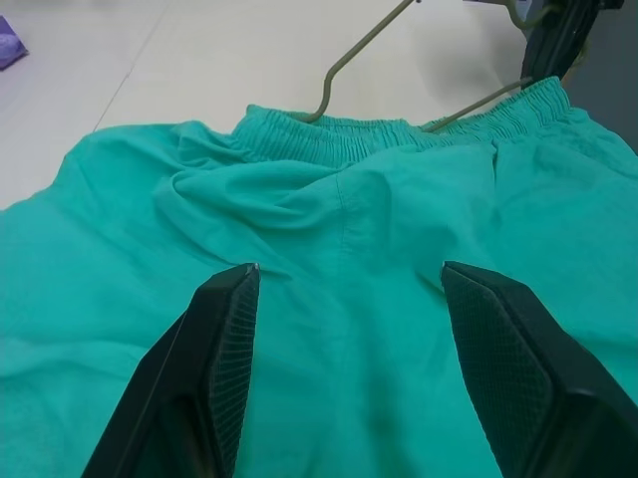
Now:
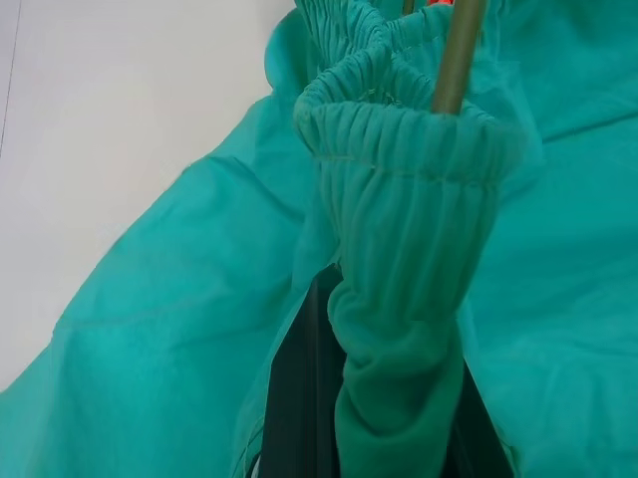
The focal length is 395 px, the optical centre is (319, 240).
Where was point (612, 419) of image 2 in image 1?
out of view
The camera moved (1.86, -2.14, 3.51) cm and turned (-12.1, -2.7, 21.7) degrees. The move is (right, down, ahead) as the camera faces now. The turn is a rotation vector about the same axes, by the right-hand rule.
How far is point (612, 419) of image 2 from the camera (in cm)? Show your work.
Same point in image 1: out of view, so can't triangulate
Depth ~ 12.3 cm
